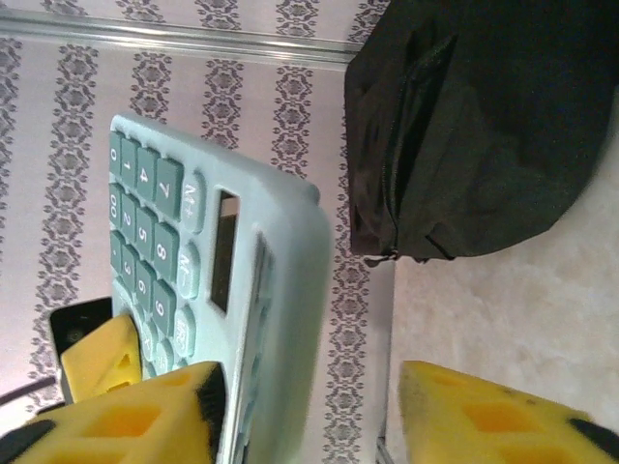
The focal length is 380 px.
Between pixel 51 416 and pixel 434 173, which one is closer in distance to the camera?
pixel 51 416

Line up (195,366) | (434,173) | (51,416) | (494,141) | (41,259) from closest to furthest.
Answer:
(51,416) → (195,366) → (494,141) → (434,173) → (41,259)

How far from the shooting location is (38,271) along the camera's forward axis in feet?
2.232

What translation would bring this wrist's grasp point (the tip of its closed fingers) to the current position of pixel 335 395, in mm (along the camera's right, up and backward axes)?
(48, -268, -626)

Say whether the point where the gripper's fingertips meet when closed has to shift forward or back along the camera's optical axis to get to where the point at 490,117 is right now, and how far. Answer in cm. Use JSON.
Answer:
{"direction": "forward", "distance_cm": 14.2}

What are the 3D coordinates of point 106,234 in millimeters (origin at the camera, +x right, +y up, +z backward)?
(-372, 3, -694)

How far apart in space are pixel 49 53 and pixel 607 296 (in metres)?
0.891

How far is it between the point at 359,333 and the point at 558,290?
0.477 m

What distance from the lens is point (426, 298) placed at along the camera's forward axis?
0.532 m

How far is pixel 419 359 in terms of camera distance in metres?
0.542

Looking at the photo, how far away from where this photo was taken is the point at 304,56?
72.4cm

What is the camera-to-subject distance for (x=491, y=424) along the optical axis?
0.072m

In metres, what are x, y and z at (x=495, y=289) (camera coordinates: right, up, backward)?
(0.178, -0.051, -0.362)

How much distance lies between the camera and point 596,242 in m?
0.249

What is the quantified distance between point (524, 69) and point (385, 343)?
1.922 ft

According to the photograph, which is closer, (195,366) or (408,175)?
(195,366)

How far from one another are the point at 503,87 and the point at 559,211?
9.6 cm

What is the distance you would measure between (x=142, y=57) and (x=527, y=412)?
0.821 m

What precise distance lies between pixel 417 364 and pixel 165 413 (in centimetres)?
5.4

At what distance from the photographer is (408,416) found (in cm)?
8.5

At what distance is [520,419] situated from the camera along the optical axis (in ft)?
0.219

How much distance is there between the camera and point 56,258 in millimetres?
684

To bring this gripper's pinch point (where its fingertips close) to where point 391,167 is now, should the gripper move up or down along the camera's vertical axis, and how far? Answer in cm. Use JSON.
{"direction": "up", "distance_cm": 8.5}

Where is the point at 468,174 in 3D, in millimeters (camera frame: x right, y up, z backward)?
(106, 41, -254)

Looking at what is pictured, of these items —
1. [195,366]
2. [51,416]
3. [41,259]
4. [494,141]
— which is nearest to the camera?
[51,416]

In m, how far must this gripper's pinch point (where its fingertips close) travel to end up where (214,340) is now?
0.028

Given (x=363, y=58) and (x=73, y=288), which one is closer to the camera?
(x=363, y=58)
